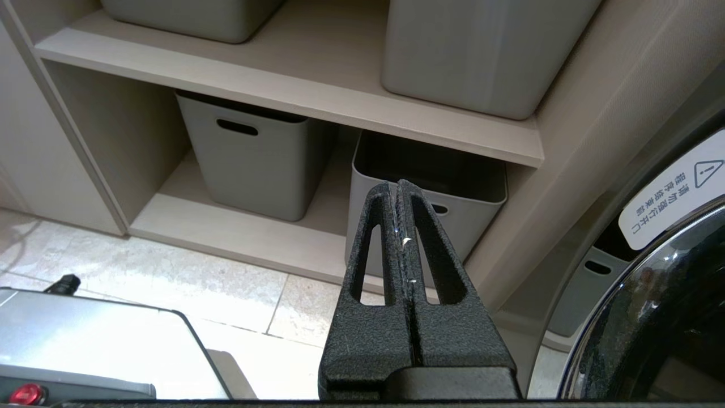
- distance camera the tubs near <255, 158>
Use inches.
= 29.6
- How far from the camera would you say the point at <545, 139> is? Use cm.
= 52.7
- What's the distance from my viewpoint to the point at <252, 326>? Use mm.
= 754
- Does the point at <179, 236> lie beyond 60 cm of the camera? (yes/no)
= yes
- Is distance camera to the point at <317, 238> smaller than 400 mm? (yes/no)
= no
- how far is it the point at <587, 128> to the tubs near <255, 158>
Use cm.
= 58.8
